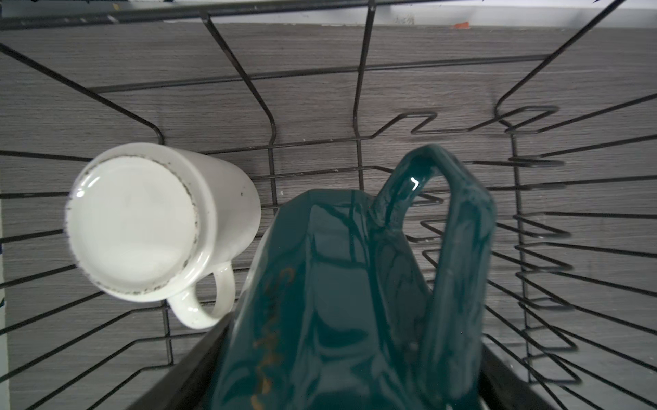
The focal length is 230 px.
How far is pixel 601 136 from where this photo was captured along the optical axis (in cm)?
23.8

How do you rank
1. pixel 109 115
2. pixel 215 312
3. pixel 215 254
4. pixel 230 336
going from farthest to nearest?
pixel 109 115, pixel 215 312, pixel 215 254, pixel 230 336

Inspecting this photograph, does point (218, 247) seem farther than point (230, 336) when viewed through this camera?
Yes

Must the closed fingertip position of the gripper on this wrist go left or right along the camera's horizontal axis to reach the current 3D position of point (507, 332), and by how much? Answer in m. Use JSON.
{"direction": "right", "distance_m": 0.178}

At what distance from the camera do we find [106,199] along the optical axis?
4.65 inches

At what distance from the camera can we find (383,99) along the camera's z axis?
0.230m

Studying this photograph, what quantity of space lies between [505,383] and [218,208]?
14.5cm

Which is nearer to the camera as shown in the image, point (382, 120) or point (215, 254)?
point (215, 254)

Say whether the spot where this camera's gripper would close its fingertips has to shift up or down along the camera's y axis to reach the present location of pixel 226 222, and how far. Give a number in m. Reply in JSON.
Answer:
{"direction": "up", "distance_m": 0.035}

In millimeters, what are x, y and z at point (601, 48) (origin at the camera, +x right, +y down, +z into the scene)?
(279, -147, 238)

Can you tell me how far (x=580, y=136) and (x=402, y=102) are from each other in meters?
0.190

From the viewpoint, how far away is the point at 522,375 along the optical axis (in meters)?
0.062

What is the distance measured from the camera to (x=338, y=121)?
229mm

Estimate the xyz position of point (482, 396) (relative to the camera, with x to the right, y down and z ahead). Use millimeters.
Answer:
(46, 58, 71)

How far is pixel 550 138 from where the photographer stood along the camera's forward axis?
0.770ft

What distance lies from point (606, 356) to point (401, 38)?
0.380 meters

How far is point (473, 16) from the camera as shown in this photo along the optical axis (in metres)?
0.235

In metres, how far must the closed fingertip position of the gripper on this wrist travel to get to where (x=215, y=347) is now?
0.045

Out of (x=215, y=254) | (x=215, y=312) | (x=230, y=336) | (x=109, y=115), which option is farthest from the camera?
(x=109, y=115)

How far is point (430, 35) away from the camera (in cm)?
23.1

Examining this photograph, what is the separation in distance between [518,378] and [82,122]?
357mm

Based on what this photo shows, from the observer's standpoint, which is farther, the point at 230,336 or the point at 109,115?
the point at 109,115

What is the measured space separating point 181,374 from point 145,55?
27.8 cm

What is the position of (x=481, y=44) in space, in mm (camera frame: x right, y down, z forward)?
(149, -146, 233)

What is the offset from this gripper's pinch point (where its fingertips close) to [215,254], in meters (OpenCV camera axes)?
(-0.072, -0.018, 0.042)

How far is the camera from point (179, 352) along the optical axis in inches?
2.75

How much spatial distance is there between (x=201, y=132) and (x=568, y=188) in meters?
0.378
